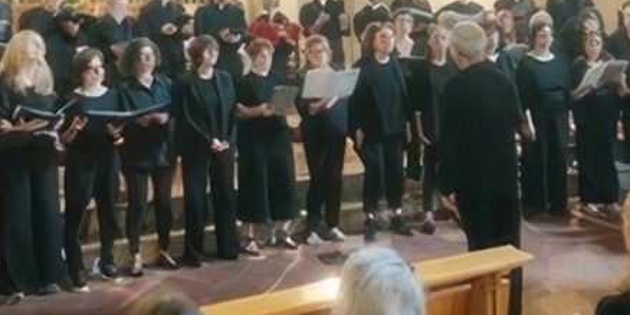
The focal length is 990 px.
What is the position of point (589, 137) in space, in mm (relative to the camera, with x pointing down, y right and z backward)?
(-153, 2090, -7503)

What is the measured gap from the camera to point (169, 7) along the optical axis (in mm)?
9227

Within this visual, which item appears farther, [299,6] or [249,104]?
[299,6]

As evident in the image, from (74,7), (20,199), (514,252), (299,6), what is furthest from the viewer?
(299,6)

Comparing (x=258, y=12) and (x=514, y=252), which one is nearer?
(x=514, y=252)

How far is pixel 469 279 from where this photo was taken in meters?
3.95

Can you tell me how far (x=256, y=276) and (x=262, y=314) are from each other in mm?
2776

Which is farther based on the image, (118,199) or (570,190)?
(570,190)

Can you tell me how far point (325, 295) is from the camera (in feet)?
11.5

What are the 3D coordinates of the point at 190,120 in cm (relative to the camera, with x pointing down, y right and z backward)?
(-23, -77, -612)

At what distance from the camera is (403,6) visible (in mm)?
10286

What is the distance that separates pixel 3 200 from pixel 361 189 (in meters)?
3.14

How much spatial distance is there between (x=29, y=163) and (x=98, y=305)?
0.87 m

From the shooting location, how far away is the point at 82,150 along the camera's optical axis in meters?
5.83

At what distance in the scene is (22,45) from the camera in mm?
5545

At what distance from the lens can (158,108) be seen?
5897 millimetres

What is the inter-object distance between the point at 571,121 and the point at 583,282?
9.43ft

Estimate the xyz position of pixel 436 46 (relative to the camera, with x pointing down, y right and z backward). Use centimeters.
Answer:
(-79, 86, -699)

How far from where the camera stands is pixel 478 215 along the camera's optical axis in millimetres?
4858

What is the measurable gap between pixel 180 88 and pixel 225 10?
3.40 metres

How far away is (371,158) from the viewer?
6.91m

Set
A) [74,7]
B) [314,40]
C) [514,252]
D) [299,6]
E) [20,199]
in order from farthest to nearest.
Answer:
[299,6], [74,7], [314,40], [20,199], [514,252]

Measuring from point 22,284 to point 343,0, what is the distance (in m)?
6.77
